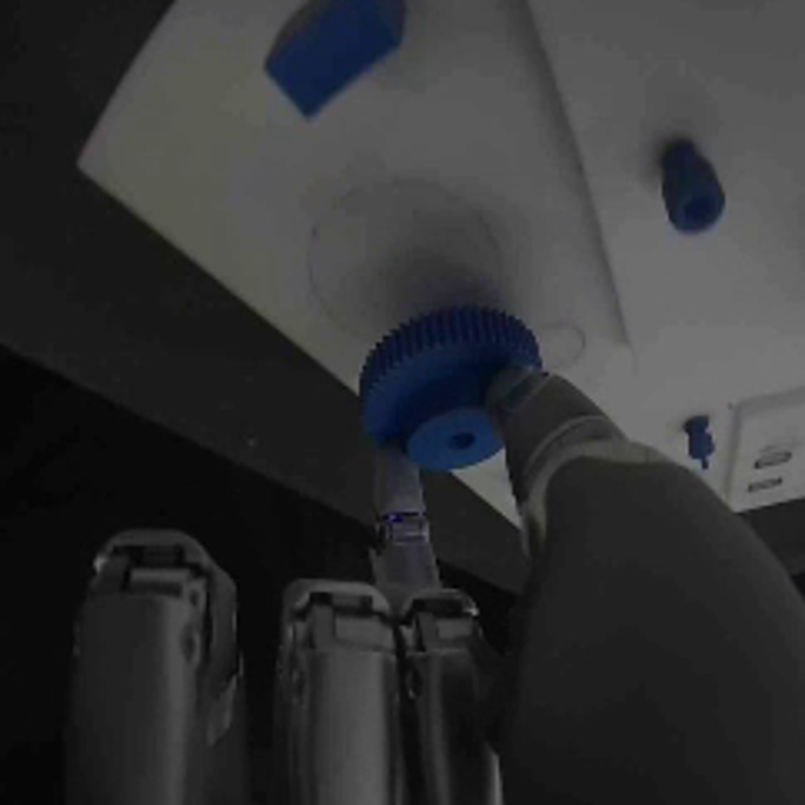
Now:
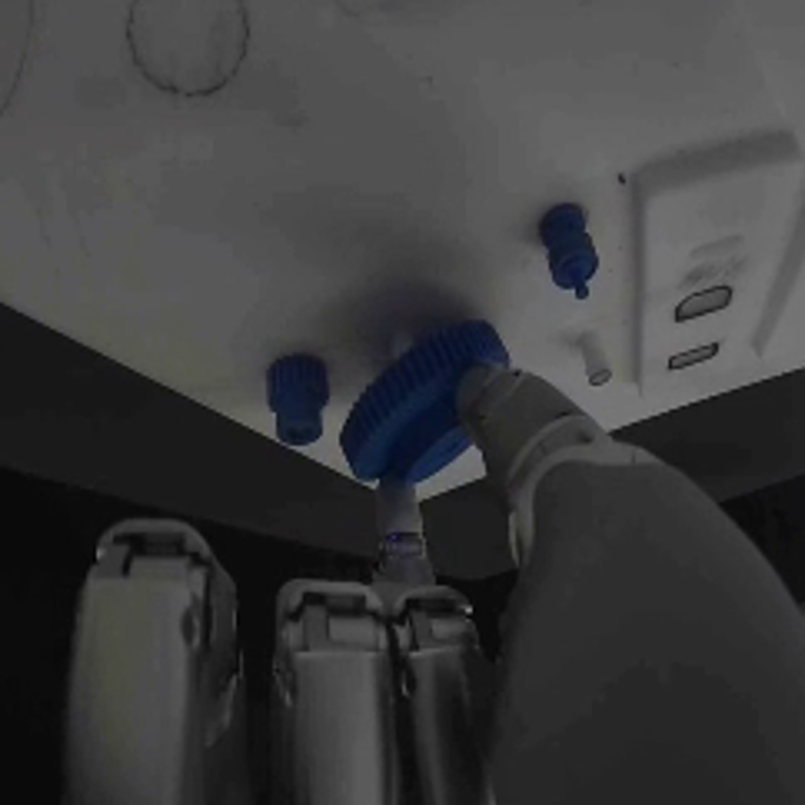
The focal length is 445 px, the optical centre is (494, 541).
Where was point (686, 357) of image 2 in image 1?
[761, 485]
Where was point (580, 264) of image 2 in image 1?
[705, 452]
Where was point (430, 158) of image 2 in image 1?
[639, 396]
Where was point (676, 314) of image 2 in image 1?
[755, 464]
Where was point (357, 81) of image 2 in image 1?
[618, 368]
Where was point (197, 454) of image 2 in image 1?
[433, 505]
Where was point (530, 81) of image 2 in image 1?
[694, 372]
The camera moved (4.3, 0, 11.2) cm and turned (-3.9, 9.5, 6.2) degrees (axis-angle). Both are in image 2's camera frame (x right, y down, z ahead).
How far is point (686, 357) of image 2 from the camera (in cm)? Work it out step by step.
In image 1: (761, 485)
Lens distortion: too large to triangulate
Depth ≈ 18.9 cm
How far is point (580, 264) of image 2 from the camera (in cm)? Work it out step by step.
In image 1: (705, 452)
Lens distortion: too large to triangulate
Depth ≈ 11.3 cm
